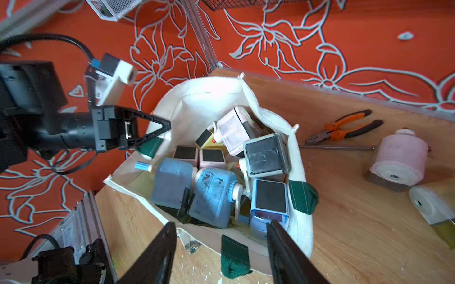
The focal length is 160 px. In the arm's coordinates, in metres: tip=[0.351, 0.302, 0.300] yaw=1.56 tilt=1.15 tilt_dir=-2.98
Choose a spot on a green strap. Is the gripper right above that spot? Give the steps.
Green strap: pixel (236, 266)
Going straight down, the gripper lands at: (277, 257)
Error right in the image ≈ -0.034 m
Error up in the image ≈ -0.016 m
Image right, in the arm's axes = (cos(yaw), sin(yaw)) = (cos(1.56), sin(1.56)) = (0.011, 1.000)
Image up, in the arm's axes = (-sin(yaw), cos(yaw)) = (-1.000, 0.011)
Move = error right * image right + error up * image up = -0.034 * (0.011, 1.000) + (-0.016) * (-1.000, 0.011) = (0.016, -0.034) m
Target = tip + move = (0.351, 0.302) + (0.016, -0.034) = (0.367, 0.268) m
Length of the move = sqrt(0.016^2 + (-0.034)^2) = 0.038 m
Lined up (within 0.02 m)? 0.038 >= 0.02, so no
